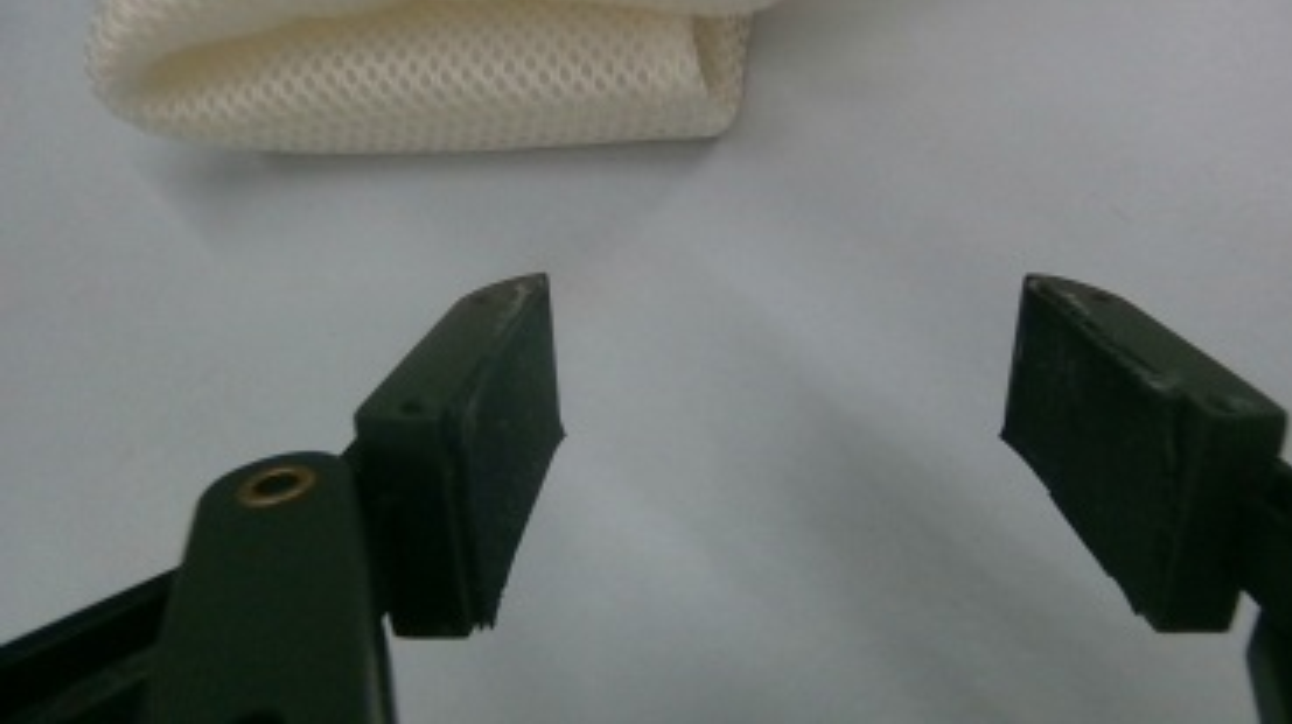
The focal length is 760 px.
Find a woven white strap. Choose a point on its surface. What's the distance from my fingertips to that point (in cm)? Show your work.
Where the fingertips would meet: at (801, 348), depth ≈ 11.2 cm
Woven white strap: at (337, 15), depth ≈ 16.4 cm
Forward = object depth − fingertip depth = 16.4 − 11.2 = 5.2 cm
Right of the fingertips ≈ -9.6 cm
Down from the fingertips ≈ -6.9 cm
Total distance = √(forward² + right² + down²) = √(5.2² + (-9.6)² + (-6.9)²) = 12.9 cm
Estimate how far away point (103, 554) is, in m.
0.15
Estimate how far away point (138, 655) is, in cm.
6.0
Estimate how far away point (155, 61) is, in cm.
16.3
